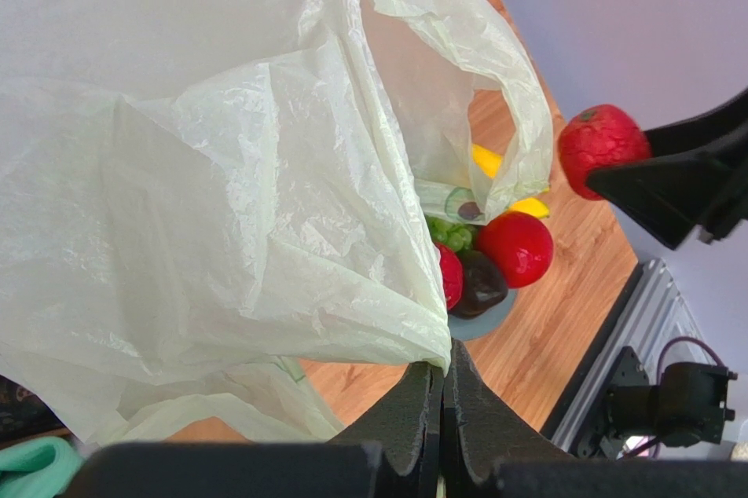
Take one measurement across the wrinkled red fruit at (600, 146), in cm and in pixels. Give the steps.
Physical size ≈ 6.3 cm
Endpoints: (567, 177), (632, 118)
Size in the image = sqrt((632 - 567)^2 + (177 - 118)^2) = 88 px
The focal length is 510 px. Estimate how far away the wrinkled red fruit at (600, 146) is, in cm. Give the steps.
Distance from the camera = focal length * physical size / size in the image = 510 * 6.3 / 88 = 36.5 cm
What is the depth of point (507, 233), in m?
0.488
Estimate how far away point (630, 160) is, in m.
0.363
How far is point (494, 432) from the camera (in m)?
0.084
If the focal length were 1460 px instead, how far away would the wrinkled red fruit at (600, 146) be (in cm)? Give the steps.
Distance from the camera = focal length * physical size / size in the image = 1460 * 6.3 / 88 = 104.5 cm
